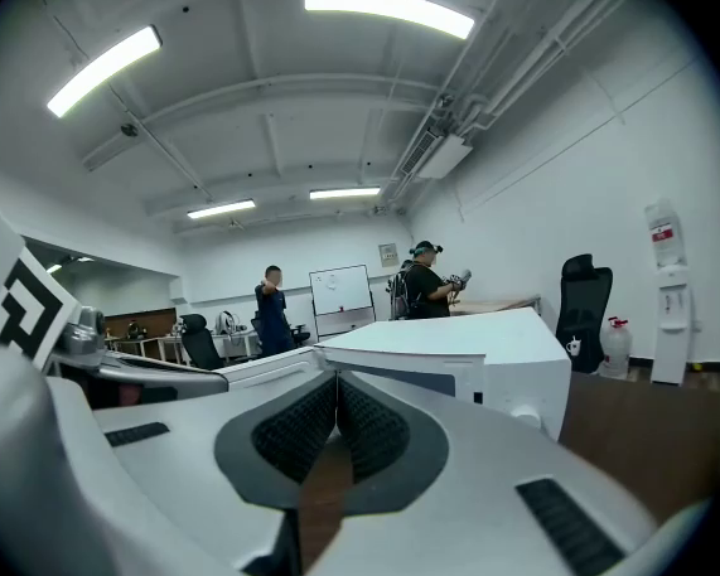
How far away from the viewer does the spot at x=502, y=269 sit?
About 2.55 m
Need depth of the spot at x=193, y=175 from the camera.
About 2.12 m
Depth estimate for the spot at x=352, y=414, please.
About 0.09 m
Check if the spot at x=320, y=422 is closer to camera than the spot at x=362, y=233. Write 1 for yes and 0 for no.
1
